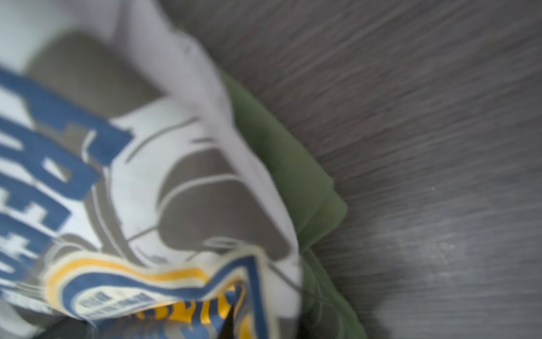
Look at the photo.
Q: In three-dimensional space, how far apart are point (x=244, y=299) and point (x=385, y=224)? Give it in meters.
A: 0.061 meters
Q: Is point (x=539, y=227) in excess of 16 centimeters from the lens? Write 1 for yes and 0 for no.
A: 0
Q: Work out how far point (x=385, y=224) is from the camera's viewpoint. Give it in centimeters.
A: 9.0 centimeters
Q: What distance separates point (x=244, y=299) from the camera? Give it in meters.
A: 0.065 meters
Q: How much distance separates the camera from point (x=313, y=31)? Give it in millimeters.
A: 74 millimeters
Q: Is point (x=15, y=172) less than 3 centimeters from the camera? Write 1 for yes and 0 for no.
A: 0
